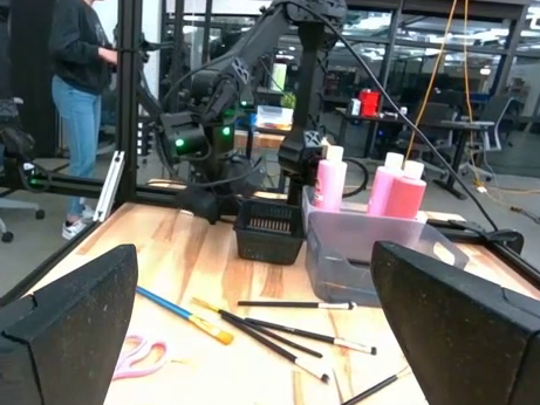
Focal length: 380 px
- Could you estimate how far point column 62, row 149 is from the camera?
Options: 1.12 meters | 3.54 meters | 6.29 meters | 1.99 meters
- 3.54 meters
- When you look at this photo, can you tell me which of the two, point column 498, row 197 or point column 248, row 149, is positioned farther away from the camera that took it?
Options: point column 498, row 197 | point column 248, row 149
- point column 498, row 197
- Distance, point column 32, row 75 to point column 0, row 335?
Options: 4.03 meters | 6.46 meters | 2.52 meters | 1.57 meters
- 4.03 meters
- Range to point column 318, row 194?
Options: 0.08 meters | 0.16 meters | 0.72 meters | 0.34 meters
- 0.72 meters
